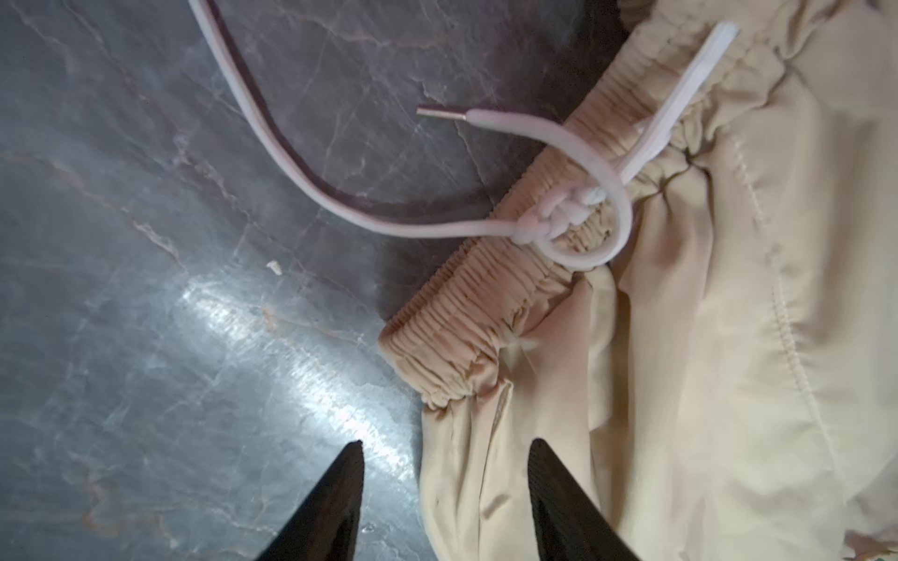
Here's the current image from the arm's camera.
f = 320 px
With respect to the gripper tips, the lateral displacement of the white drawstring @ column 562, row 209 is 41 millimetres to the right.
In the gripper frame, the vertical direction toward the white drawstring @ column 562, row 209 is up.
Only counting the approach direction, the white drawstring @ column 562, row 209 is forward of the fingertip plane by 43 millimetres.
